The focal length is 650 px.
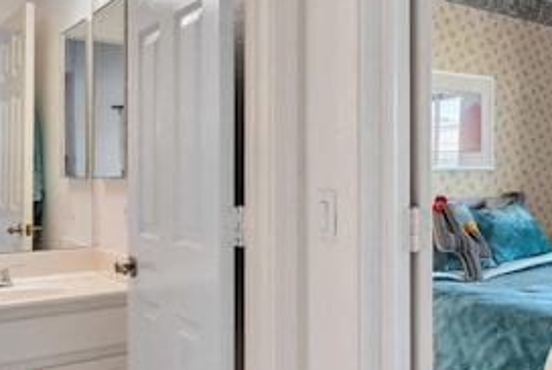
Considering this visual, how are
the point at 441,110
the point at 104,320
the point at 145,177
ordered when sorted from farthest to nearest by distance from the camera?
1. the point at 441,110
2. the point at 104,320
3. the point at 145,177

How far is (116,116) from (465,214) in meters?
1.78

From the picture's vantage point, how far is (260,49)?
1.48 m

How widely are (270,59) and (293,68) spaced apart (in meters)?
0.05

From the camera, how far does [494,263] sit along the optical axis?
11.0 ft

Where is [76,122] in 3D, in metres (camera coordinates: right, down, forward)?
(-0.78, -0.26, 2.85)

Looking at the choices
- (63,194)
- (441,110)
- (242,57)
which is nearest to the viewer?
(242,57)

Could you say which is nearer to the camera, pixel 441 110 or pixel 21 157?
pixel 21 157

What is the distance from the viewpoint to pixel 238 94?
1.67 meters

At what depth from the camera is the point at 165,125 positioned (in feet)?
6.08

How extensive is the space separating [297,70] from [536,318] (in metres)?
1.60

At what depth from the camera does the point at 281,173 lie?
4.83 ft

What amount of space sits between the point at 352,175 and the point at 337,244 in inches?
6.2

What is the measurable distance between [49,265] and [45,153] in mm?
440

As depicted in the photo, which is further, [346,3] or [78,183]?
[78,183]

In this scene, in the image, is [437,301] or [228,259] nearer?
[228,259]

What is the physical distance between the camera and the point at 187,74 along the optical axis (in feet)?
5.57

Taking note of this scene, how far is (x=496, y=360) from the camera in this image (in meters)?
2.57

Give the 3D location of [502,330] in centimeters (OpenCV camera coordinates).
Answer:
(93, 60, 258)

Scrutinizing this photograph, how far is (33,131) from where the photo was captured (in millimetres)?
2808

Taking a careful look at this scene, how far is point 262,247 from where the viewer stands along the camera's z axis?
4.89 feet

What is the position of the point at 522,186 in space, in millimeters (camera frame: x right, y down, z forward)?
(1747, 12, 4391)

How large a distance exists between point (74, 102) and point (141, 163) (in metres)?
0.94
